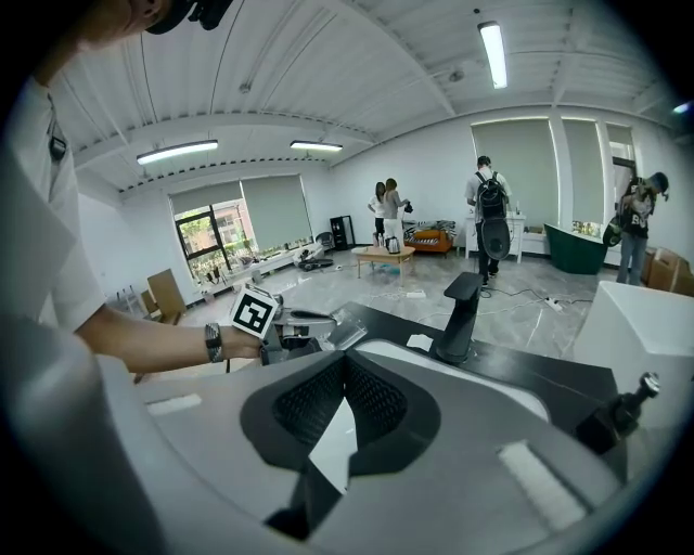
Q: How far away from the viewer does the cup at x=341, y=334 sit? [m]
A: 0.32
Q: Estimate the camera's range to pixel x=304, y=219. [m]
A: 4.81
Q: Which is the far one, pixel x=382, y=124 or pixel x=272, y=178?
A: pixel x=272, y=178
